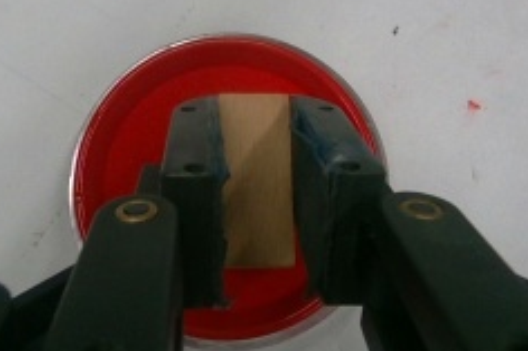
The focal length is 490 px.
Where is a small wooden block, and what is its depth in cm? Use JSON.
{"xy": [258, 179], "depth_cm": 10.3}
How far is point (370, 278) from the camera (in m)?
0.084
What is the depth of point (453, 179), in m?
0.130
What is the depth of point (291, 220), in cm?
10.3
